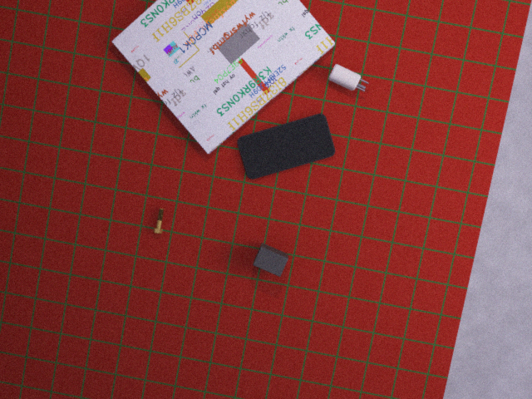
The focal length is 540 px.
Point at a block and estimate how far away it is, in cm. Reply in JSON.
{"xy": [271, 259], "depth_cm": 82.7}
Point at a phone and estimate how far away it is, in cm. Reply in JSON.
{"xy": [286, 146], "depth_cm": 84.7}
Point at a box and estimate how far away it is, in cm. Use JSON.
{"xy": [221, 58], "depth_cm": 82.7}
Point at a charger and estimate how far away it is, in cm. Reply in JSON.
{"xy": [346, 78], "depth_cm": 81.5}
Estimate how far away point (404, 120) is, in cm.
84.7
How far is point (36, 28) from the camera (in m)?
0.85
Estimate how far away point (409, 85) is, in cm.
84.3
